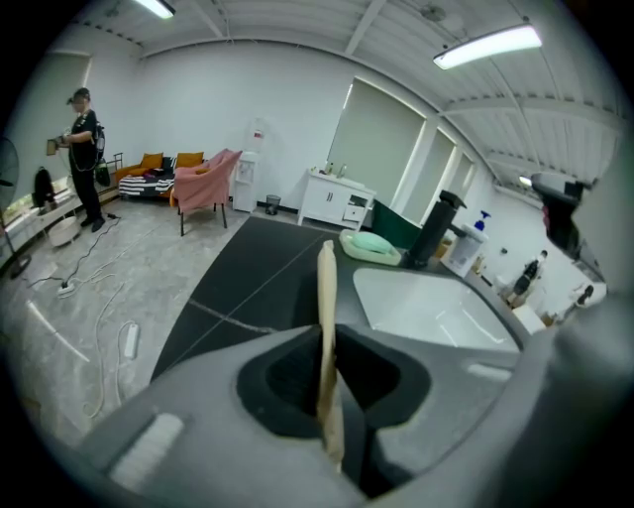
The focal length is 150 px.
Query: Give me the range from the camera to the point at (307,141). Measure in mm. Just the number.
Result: 1851
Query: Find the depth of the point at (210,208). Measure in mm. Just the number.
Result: 1732
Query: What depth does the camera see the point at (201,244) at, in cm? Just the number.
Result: 111.3
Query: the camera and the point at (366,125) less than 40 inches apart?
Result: nope
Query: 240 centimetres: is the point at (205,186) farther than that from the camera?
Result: nope
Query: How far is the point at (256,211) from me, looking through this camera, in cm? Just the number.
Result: 204.5
